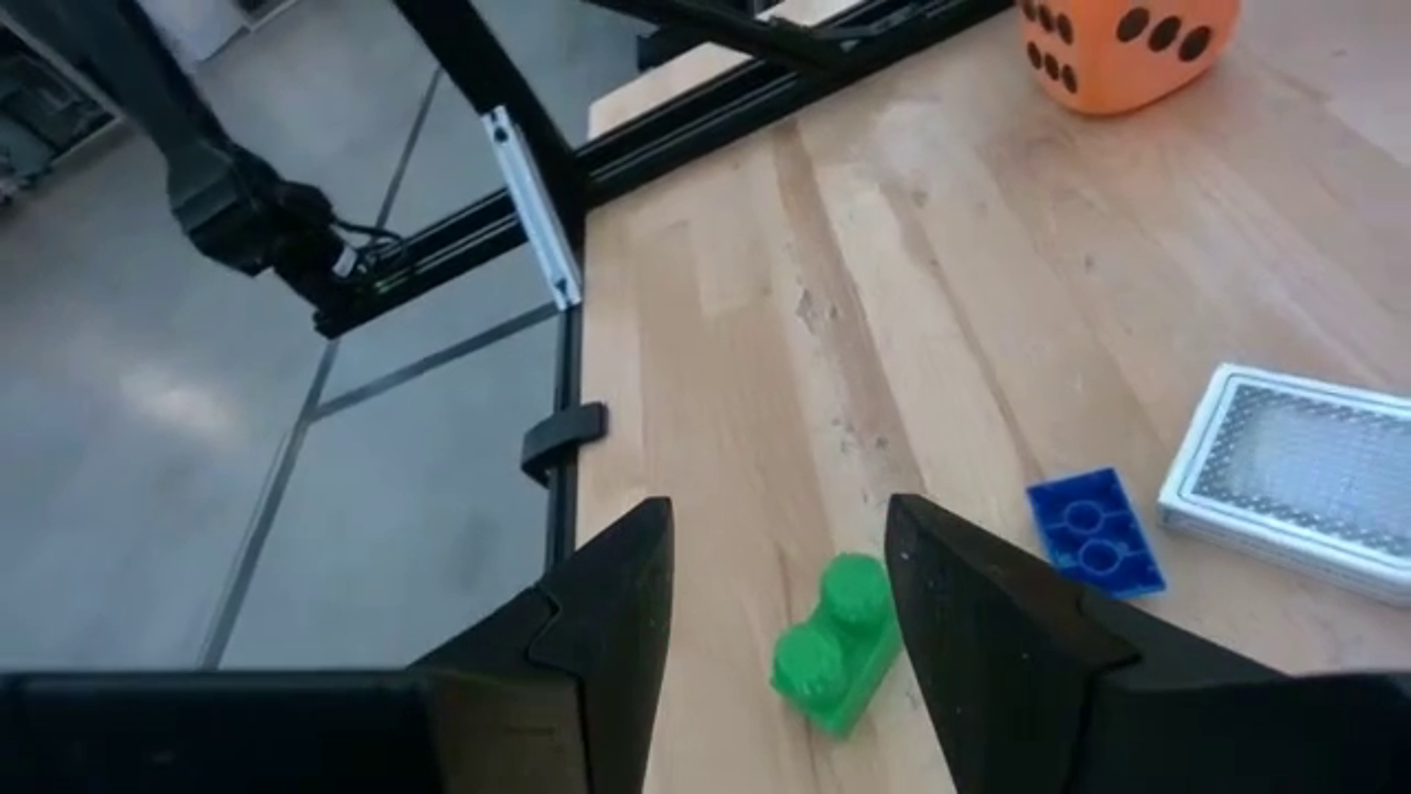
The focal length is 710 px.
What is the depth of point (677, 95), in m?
0.584
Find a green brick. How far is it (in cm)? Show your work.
Pixel: (838, 647)
Opposite edges: (807, 617), (888, 669)
Size in pixels = sqrt((888 - 807)^2 + (669 - 617)^2) = 96 px
Actual size ≈ 3.7 cm
Depth = focal length * actual size / size in pixels = 710 * 3.7 / 96 = 27.4 cm
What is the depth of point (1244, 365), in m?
0.284
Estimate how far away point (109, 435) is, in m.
2.825
